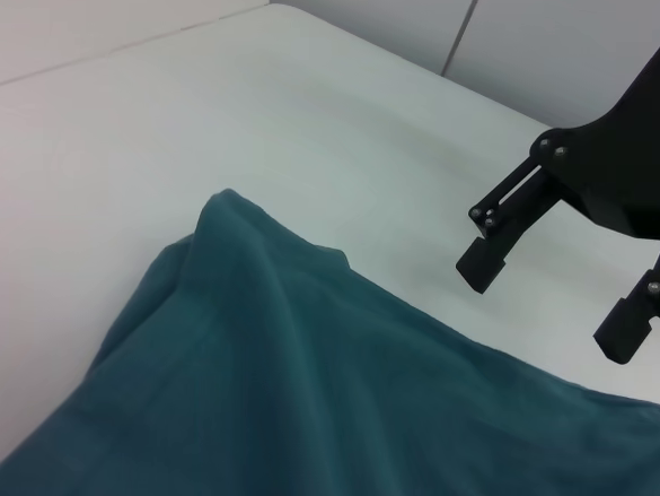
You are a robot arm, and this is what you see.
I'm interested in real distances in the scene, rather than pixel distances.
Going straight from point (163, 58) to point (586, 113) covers 43.7 cm.
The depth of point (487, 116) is 68.1 cm.
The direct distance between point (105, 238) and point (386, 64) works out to 43.9 cm.
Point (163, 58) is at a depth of 57.3 cm.
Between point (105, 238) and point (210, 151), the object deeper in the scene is point (210, 151).
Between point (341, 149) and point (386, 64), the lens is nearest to point (341, 149).
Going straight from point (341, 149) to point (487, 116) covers 21.4 cm.
